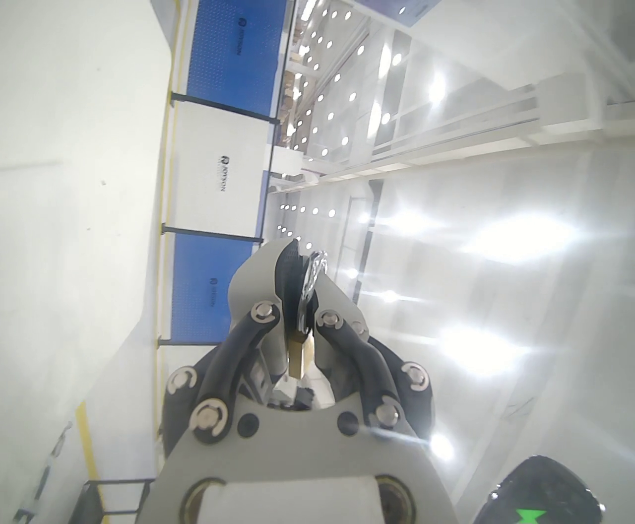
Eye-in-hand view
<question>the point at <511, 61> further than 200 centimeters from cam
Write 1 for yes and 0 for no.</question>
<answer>1</answer>
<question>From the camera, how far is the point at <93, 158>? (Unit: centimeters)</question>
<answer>27.7 centimeters.</answer>
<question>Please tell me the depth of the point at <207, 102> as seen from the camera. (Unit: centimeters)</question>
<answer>257.0 centimeters.</answer>
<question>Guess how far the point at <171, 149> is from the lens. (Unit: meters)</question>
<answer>2.633 meters.</answer>
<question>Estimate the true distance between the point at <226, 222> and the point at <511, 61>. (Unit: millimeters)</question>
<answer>4542 millimeters.</answer>
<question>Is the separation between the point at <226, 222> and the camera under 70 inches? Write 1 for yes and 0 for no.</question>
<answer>0</answer>
